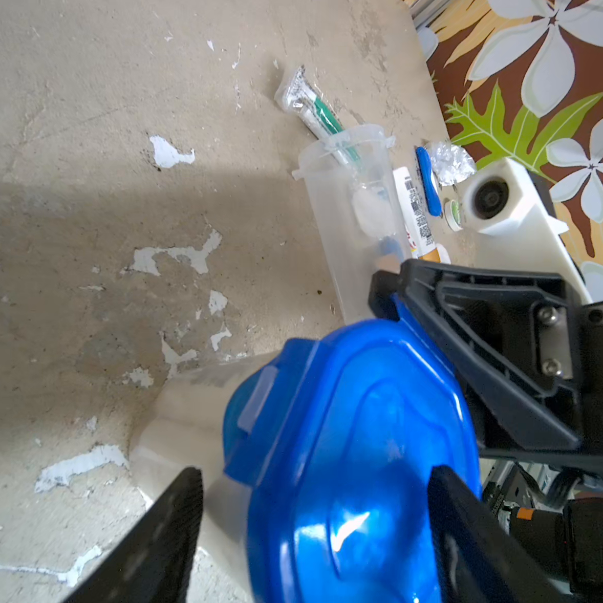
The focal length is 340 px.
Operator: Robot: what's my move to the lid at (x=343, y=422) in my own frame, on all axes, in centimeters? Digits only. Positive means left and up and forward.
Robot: (-0.6, 2.1, 0.2)
